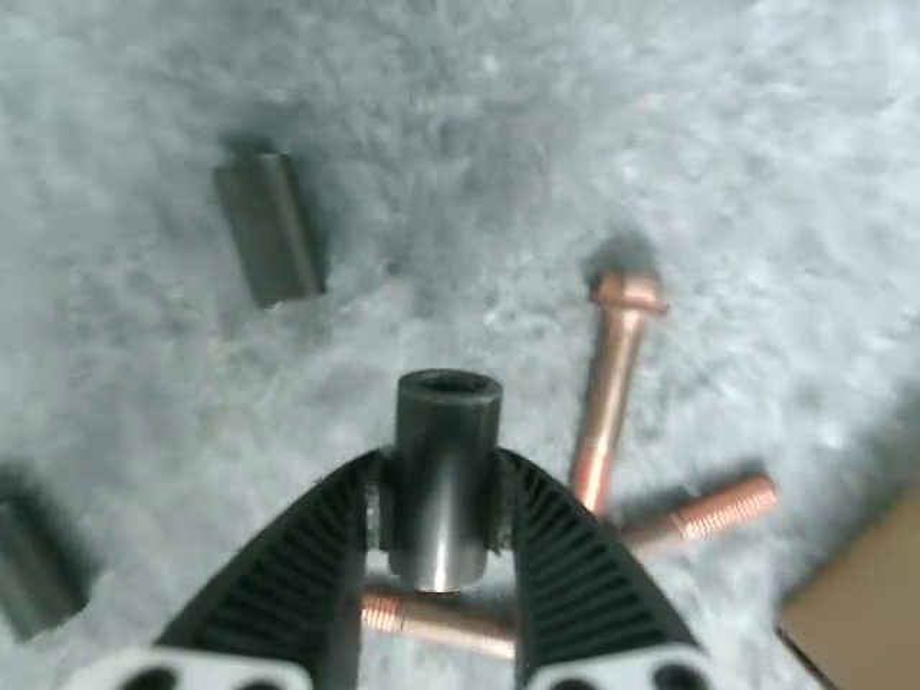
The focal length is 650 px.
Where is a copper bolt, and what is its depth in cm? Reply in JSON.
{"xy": [627, 298], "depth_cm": 15.5}
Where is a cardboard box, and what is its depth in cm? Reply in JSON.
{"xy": [851, 624], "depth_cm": 16.8}
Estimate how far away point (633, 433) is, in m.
0.17
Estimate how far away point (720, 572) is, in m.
0.18
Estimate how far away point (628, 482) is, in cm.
17.8
